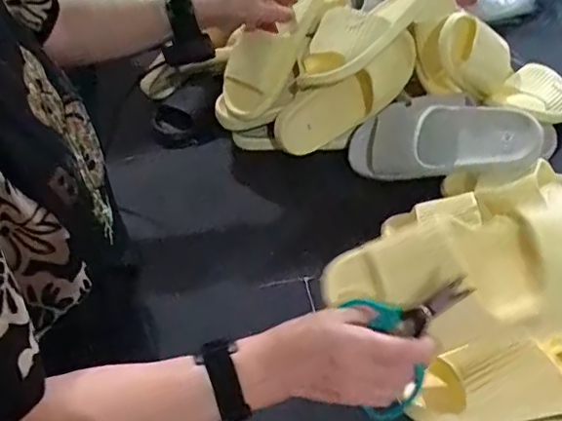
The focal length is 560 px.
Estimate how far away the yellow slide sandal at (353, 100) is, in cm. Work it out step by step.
Opposite edges: (274, 139), (415, 59)
Real span ~ 25.3 cm
Span in pixels = sqrt((415 - 274)**2 + (139 - 59)**2) = 162 px
Depth = focal length * real span / span in pixels = 560 * 25.3 / 162 = 87.5 cm
